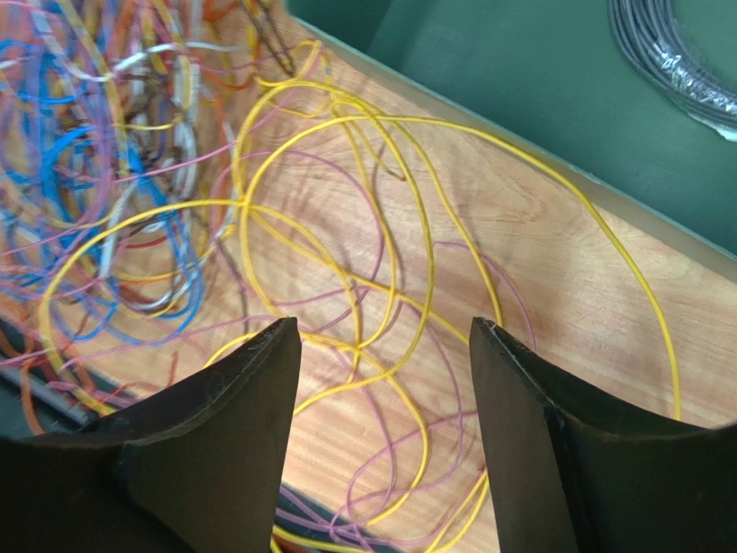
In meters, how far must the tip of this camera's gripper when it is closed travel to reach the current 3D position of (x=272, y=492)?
0.054

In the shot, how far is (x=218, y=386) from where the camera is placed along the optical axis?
0.310ft

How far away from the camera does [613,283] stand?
0.626ft

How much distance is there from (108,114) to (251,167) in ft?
0.200

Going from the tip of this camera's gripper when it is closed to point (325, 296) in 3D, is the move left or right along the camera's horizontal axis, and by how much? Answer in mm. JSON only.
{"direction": "left", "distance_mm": 24}

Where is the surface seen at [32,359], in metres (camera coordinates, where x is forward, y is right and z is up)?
(0.292, -0.195, -0.048)

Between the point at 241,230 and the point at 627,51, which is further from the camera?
the point at 241,230

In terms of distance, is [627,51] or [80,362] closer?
[627,51]

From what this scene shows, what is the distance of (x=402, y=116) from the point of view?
208mm

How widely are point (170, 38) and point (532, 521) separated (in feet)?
0.647

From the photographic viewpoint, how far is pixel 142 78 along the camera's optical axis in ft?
0.638

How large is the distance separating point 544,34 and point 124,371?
0.259 meters

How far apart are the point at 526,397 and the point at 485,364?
0.037 meters

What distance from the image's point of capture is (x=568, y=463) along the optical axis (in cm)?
6.7

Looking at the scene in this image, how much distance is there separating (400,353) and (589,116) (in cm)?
12.4

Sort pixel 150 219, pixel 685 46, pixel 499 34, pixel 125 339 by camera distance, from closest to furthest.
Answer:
pixel 685 46 → pixel 499 34 → pixel 150 219 → pixel 125 339

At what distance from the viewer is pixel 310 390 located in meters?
0.236

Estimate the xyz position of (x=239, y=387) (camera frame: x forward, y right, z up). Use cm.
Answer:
(9.5, -2.4, -2.1)

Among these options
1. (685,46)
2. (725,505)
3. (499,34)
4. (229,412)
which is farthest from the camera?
(499,34)

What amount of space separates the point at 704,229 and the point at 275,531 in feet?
0.777

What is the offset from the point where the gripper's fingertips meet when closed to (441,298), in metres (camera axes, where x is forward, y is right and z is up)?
(0.063, 0.027, 0.007)

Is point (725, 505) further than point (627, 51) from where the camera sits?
No

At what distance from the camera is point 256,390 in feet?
0.339

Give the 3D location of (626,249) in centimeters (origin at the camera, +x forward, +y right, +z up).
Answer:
(18.8, 10.0, 1.1)

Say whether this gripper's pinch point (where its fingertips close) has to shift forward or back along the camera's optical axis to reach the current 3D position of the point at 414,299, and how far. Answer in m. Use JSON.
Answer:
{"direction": "forward", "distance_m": 0.066}

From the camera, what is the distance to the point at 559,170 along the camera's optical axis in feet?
0.514

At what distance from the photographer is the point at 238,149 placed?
225mm
